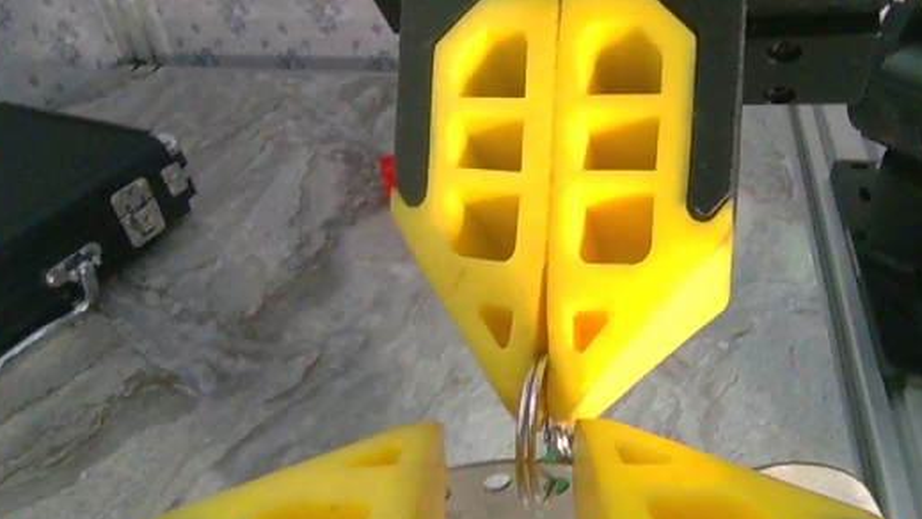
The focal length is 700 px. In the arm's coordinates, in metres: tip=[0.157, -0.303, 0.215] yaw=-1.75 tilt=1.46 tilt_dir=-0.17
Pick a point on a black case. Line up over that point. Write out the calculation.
Black case: pixel (22, 187)
Going straight down, the gripper lands: below the picture
Error right in the picture ≈ -0.309 m
Error up in the picture ≈ 0.305 m
Picture right, in the arm's axes = (cos(yaw), sin(yaw)) = (cos(-1.75), sin(-1.75)) = (-0.178, -0.984)
Picture up, in the arm's axes = (-sin(yaw), cos(yaw)) = (0.984, -0.178)
Move = error right × picture right + error up × picture up = -0.309 × (-0.178, -0.984) + 0.305 × (0.984, -0.178) = (0.355, 0.250) m
New position = tip + move = (0.157, -0.303) + (0.355, 0.250) = (0.512, -0.053) m
Length of the move = √(0.355² + 0.250²) = 0.434 m
Already lined up (within 0.02 m)? 0.434 ≥ 0.02, so no
